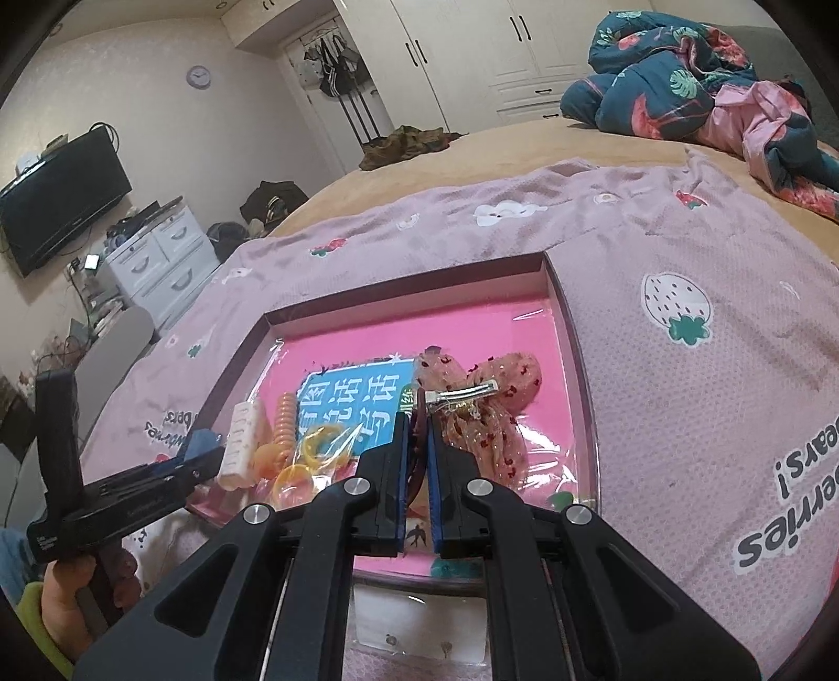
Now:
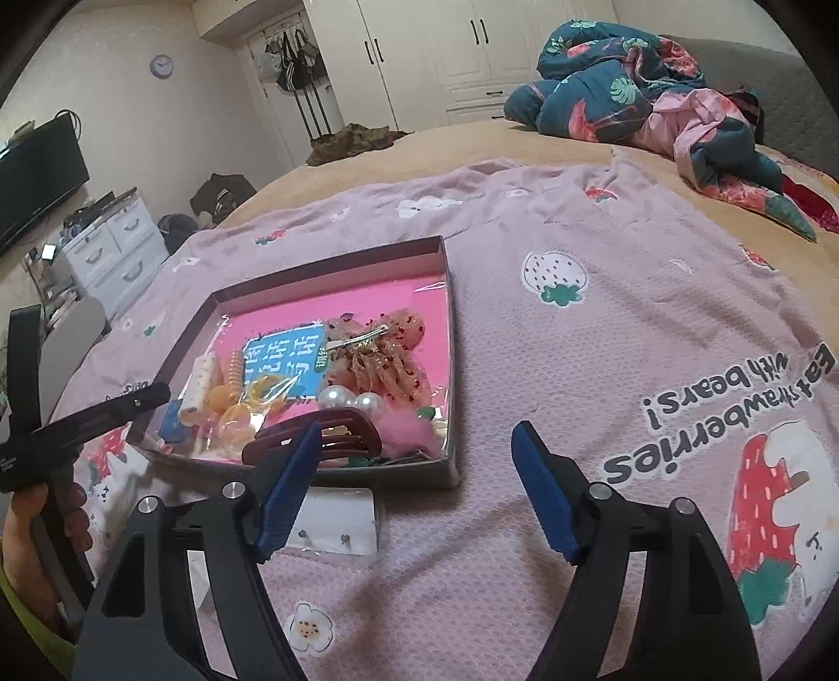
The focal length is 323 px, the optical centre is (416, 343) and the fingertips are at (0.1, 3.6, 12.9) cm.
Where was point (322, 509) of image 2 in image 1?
[418, 614]
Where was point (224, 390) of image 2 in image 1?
[272, 448]
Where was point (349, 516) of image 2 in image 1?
[453, 624]
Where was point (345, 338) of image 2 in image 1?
[441, 388]
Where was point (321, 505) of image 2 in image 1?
[418, 611]
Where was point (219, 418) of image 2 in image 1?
[271, 484]
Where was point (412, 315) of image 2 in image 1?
[527, 359]
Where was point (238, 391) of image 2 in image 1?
[291, 449]
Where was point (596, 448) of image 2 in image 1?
[733, 527]
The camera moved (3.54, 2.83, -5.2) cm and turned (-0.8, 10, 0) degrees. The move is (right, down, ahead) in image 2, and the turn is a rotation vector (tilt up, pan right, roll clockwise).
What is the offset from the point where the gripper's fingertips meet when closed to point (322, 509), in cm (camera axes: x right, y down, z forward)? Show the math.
Match in image 1: (418, 614)
Lens distortion: too large to triangulate
Depth by eye ≈ 15.7 cm
Right of the camera ≈ -5.3 cm
Down from the camera ≈ 9.2 cm
From the fingertips = (right, down, depth) - fingertips = (-5.3, 9.2, 15.7) - (0.1, 3.6, 12.9) = (-5.4, 5.6, 2.8) cm
Between the fingers? no
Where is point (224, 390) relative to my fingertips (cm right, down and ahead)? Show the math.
Match in image 1: (272, 448)
Lens distortion: noticeable, but triangulation still works here
With the camera's turn undone = (272, 448) rotated by (0.8, -10, 0) degrees = (199, 453)
Shift in y = 453 - 390 = 63 px
Pixels from centre = 453 - 343 = 110 px
Depth = (focal length * move down - pixels from centre * move ahead) / shift = (323 * 2.83 - 110 * (-5.2)) / 63 = (914.09 - (-572)) / 63 = 1486.09 / 63 = 23.6 cm
Right of the camera ≈ -16.3 cm
Down from the camera ≈ 3.9 cm
From the fingertips = (right, down, depth) - fingertips = (-16.3, 3.9, 23.6) - (0.1, 3.6, 12.9) = (-16.4, 0.3, 10.7) cm
Between the fingers? no
